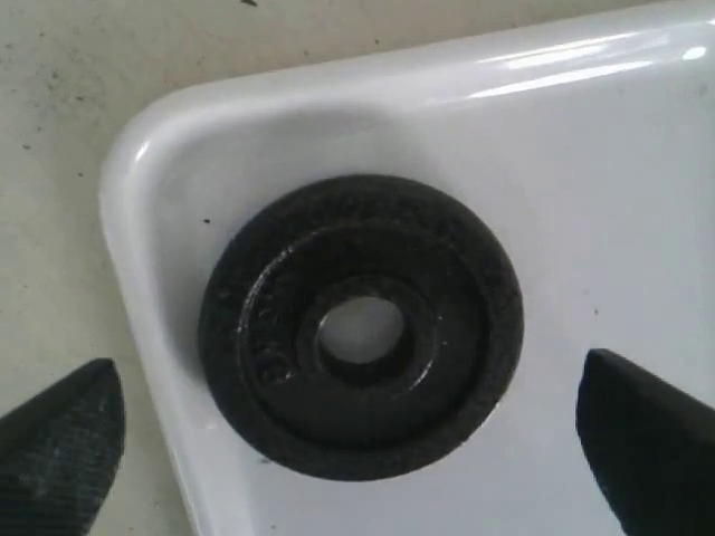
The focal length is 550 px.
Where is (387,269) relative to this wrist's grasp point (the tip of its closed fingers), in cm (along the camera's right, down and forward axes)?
(0.9, -2.5, 3.1)

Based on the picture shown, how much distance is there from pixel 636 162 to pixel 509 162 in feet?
0.129

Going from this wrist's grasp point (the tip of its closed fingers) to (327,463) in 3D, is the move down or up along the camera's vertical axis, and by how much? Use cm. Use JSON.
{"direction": "down", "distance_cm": 3.2}

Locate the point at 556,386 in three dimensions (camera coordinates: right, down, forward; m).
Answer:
(0.066, 0.046, 0.181)

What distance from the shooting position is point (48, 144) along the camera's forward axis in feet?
0.479

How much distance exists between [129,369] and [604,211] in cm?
15.0

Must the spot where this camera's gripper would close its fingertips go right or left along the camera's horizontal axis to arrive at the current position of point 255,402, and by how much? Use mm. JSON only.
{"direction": "left", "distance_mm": 27}

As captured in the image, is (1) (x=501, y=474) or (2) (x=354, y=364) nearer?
(2) (x=354, y=364)

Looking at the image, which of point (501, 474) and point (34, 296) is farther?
point (501, 474)

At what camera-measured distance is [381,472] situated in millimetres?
164

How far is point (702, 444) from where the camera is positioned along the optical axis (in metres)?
0.081

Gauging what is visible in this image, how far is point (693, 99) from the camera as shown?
16.4cm

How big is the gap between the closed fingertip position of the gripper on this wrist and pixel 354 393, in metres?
0.039

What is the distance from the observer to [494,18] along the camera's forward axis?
152mm

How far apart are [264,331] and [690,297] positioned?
0.137 meters

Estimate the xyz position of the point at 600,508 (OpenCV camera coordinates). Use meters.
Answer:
(0.086, 0.093, 0.195)

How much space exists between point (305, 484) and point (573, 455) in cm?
9.1

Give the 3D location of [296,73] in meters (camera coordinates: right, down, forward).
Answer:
(-0.015, -0.044, 0.142)

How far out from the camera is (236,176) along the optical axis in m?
0.152

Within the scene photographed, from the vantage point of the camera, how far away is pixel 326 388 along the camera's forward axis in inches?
6.11

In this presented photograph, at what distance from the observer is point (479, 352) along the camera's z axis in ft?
0.523

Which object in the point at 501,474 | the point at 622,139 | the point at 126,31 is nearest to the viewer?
the point at 126,31

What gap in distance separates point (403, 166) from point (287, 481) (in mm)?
106

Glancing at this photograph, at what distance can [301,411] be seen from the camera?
0.510ft

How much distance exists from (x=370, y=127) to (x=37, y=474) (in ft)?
0.359

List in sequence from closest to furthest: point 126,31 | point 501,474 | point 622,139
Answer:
point 126,31 → point 622,139 → point 501,474
